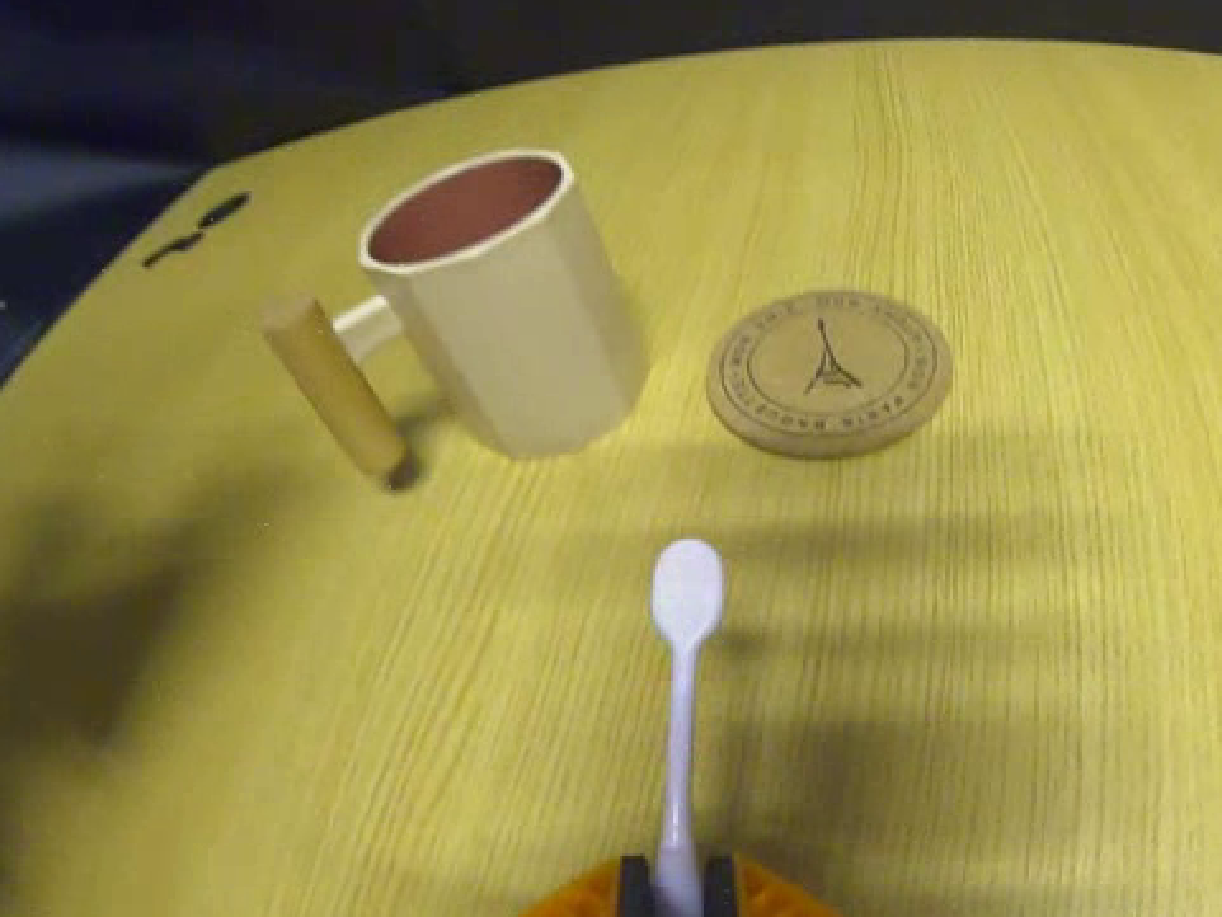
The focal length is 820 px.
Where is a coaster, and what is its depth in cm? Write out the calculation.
Position in the image: (826, 374)
Edges: (710, 374), (948, 374)
Apparent span = 948 - 710 = 238 px
Physical span ≈ 9.0 cm
Depth = focal length × physical span / apparent span = 820 × 9.0 / 238 = 31.0 cm
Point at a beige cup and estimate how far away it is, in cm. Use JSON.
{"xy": [489, 265], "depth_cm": 24.1}
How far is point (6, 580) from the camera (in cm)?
37.7
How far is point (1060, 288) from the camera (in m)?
0.292
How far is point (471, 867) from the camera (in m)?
0.218
